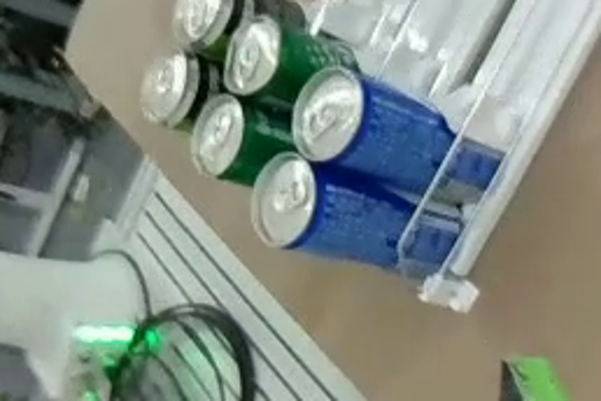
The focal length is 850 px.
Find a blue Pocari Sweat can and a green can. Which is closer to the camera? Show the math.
Blue Pocari Sweat can: at (357, 124), depth ≈ 43.0 cm
Green can: at (238, 136), depth ≈ 49.8 cm
Comparison: 43.0 < 49.8
Closer: blue Pocari Sweat can
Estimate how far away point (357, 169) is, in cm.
45.0
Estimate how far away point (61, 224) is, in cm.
282.9
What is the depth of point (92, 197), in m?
2.707
